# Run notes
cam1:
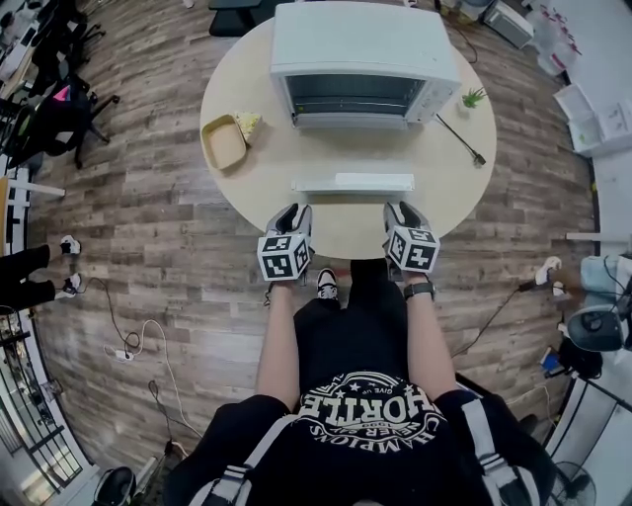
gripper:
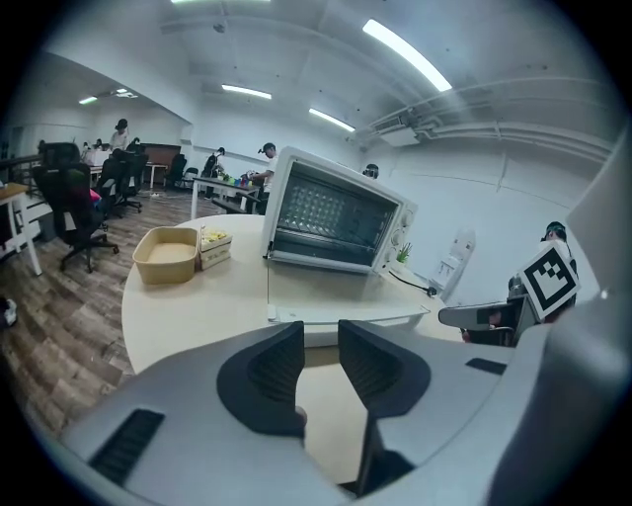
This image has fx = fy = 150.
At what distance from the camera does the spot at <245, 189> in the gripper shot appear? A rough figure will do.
That's 175 centimeters.

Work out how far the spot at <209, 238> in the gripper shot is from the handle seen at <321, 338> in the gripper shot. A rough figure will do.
Around 27 centimeters.

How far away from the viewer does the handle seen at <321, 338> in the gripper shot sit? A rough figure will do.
I'd estimate 19 centimeters.

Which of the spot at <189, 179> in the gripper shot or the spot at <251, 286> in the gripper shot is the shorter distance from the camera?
The spot at <251, 286> in the gripper shot is closer to the camera.

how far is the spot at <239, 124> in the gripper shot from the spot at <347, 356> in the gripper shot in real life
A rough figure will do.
Estimated: 527 centimeters.

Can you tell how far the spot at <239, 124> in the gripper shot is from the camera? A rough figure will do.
About 319 centimeters from the camera.

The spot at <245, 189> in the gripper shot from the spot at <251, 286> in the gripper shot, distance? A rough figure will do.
Around 189 centimeters, point to point.

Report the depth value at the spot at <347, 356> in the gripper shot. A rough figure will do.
It's 9 centimeters away.

